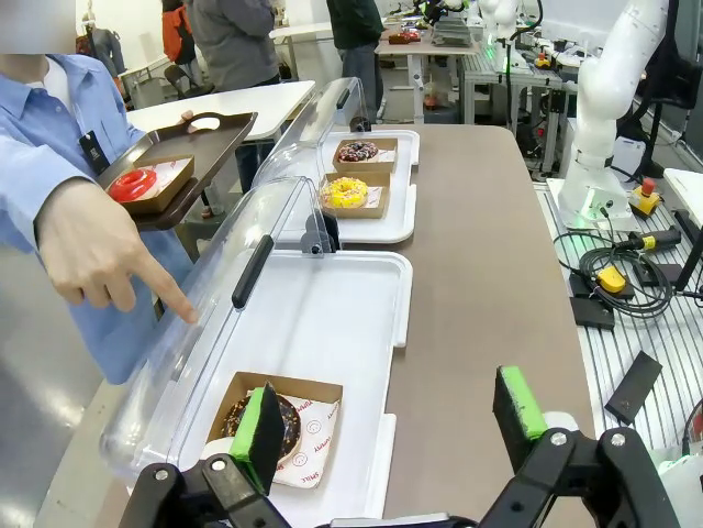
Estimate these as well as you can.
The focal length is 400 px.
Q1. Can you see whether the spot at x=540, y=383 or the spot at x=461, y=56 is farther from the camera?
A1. spot at x=461, y=56

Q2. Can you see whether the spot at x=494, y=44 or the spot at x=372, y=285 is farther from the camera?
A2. spot at x=494, y=44

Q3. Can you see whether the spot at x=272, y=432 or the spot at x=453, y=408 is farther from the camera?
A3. spot at x=453, y=408

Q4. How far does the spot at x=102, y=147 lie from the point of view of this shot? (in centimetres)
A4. 63

